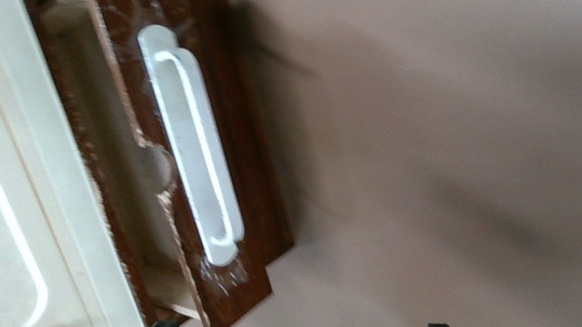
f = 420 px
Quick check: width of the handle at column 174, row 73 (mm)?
Looks like 37 millimeters.

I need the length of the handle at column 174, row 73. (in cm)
Somewhere around 21.2 centimeters.

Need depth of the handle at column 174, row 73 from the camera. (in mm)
Roughly 327 millimeters from the viewpoint.

